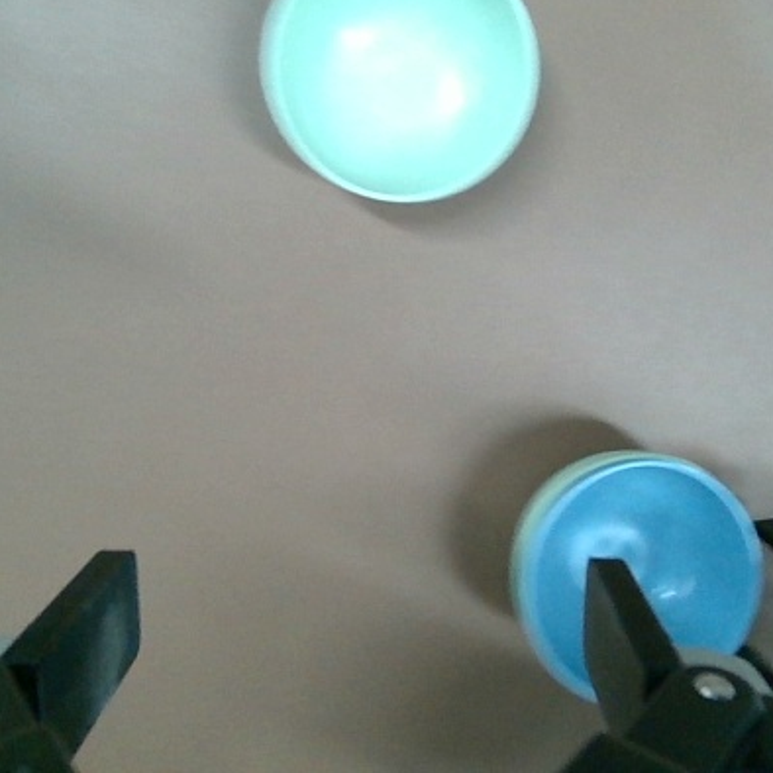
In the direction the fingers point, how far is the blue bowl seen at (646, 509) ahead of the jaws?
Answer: approximately 28.4 cm
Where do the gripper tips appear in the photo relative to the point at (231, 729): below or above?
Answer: above
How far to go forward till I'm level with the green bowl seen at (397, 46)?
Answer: approximately 27.8 cm
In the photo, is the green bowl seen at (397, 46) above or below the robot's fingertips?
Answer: above
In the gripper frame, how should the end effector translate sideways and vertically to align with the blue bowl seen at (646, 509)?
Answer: right by 15.1 cm and down by 8.2 cm
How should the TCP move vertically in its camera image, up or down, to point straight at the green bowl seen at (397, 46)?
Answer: up
